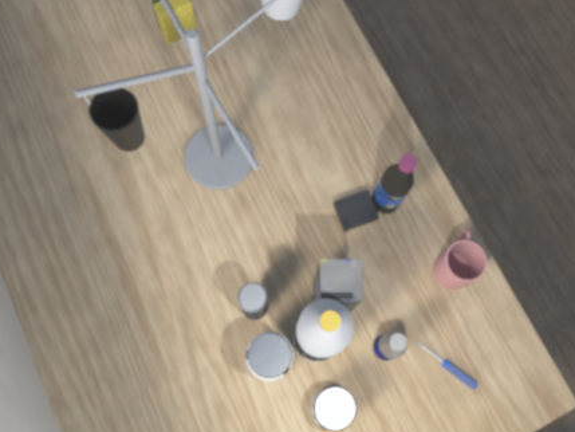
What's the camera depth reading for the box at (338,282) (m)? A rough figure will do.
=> Around 1.0 m.
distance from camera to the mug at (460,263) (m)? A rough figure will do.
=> Its depth is about 1.3 m.
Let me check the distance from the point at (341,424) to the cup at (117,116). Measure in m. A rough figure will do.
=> My estimate is 0.6 m.
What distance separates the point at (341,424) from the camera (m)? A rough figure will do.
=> Close to 1.1 m.
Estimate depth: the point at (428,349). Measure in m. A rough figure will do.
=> That's 1.2 m.
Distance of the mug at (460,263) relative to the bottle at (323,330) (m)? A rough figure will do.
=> About 0.5 m apart.
